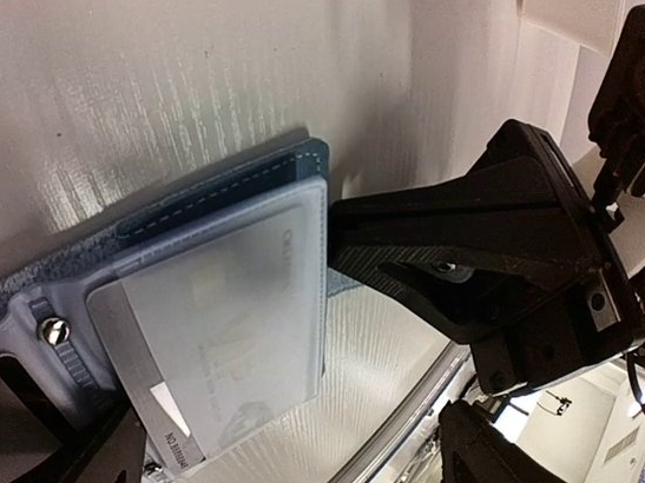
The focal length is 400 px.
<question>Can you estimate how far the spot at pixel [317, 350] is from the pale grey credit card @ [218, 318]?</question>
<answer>Approximately 53 millimeters.</answer>
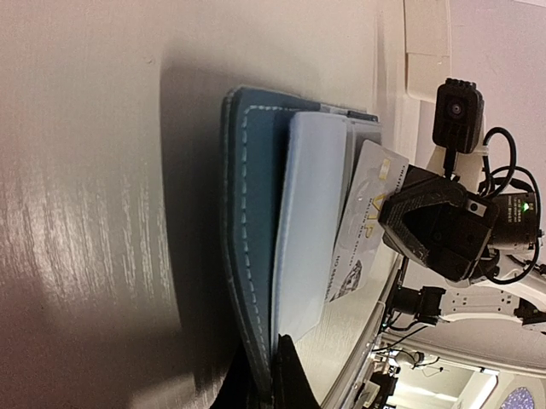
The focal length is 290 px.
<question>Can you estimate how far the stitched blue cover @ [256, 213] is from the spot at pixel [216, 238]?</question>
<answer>Approximately 16 millimeters.</answer>
